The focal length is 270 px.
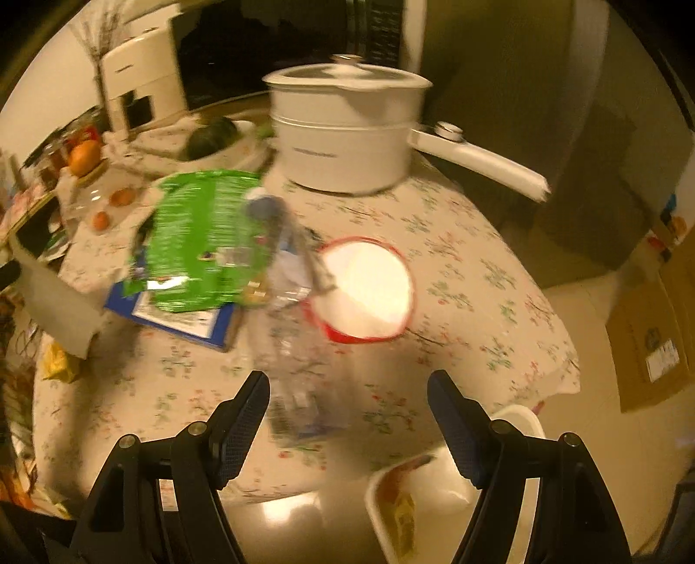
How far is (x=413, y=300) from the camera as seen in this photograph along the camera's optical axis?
0.276 m

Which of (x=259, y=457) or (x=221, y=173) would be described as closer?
(x=259, y=457)

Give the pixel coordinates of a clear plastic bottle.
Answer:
[300, 347]

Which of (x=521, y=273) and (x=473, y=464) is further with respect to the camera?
(x=521, y=273)

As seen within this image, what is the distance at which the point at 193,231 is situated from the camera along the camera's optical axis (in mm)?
231

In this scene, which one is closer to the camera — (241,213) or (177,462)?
(177,462)

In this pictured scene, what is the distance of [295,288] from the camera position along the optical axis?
0.861 feet

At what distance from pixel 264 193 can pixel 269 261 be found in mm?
67

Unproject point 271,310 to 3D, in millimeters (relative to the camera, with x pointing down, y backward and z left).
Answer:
(5, -265, 79)

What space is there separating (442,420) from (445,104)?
75.8cm

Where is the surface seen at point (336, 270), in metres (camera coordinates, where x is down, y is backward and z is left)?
(-0.038, -0.287, 0.013)

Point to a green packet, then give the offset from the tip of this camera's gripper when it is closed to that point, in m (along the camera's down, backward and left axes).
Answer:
[200,243], offset (-0.097, -0.101, 0.147)

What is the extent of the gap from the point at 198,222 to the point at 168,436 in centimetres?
21.6

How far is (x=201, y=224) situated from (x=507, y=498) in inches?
11.82

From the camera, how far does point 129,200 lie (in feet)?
1.268

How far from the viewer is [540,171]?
12.94 inches

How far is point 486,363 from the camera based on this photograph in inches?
9.31

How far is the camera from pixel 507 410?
25.5 centimetres

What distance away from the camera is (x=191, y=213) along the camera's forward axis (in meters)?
0.236
